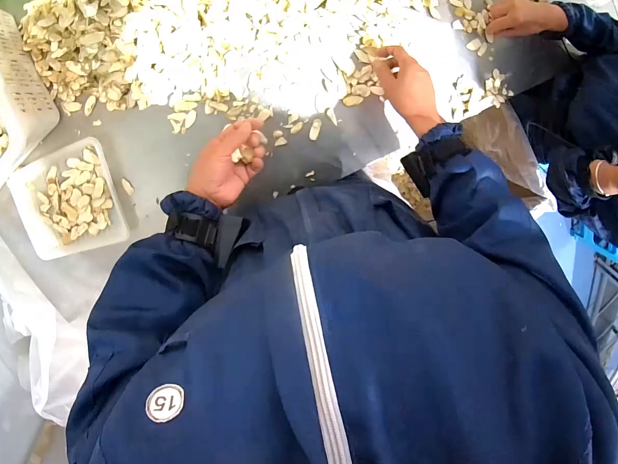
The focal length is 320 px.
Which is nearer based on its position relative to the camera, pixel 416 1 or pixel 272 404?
pixel 272 404

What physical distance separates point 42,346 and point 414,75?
859mm

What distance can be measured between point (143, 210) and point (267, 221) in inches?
11.27

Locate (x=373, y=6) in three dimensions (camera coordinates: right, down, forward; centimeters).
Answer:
(11.8, -36.5, 41.8)

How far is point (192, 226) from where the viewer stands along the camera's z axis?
1.234ft

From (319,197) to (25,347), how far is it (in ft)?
3.031

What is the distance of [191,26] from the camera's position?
352 mm

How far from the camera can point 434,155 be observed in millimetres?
369

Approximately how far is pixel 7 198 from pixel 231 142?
0.519 metres

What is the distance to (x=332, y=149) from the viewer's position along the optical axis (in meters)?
0.528

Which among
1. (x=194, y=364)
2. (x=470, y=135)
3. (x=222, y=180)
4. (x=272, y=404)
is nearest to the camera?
(x=272, y=404)

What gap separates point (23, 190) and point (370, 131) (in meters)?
0.682

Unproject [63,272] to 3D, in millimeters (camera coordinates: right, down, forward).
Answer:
(-516, 85, 524)

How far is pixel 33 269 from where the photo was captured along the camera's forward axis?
50.2 cm

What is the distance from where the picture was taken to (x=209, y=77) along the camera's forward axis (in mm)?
440

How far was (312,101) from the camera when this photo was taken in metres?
0.487

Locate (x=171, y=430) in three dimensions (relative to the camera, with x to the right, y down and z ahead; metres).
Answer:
(-0.079, 0.120, 0.151)

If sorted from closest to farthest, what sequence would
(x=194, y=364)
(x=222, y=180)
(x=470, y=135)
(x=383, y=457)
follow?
(x=383, y=457), (x=194, y=364), (x=222, y=180), (x=470, y=135)

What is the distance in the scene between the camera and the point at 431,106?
385 millimetres

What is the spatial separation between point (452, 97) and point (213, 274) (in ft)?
1.650

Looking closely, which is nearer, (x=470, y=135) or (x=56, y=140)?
(x=56, y=140)

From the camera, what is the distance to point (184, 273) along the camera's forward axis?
1.141ft

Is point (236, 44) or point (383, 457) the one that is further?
point (236, 44)
